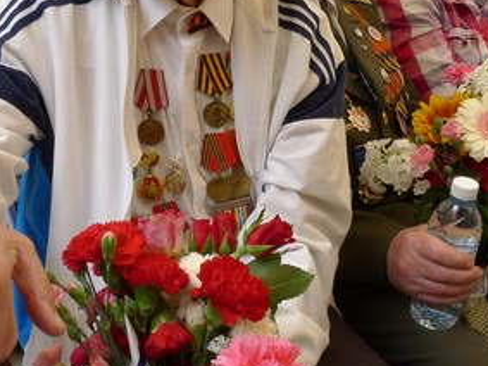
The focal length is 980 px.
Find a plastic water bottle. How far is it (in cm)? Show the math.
Position in the image: (459, 235)
Endpoints: (433, 328), (468, 178)
Size in pixels = sqrt((468 - 433)^2 + (328 - 178)^2) = 154 px
True size ≈ 22.1 cm
Depth = focal length * true size / size in pixels = 980 * 22.1 / 154 = 140.6 cm
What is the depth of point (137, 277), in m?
0.870
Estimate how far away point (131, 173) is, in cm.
122.4
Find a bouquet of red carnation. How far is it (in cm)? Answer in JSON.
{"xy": [185, 321], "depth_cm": 90.3}
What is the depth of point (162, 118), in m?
1.288
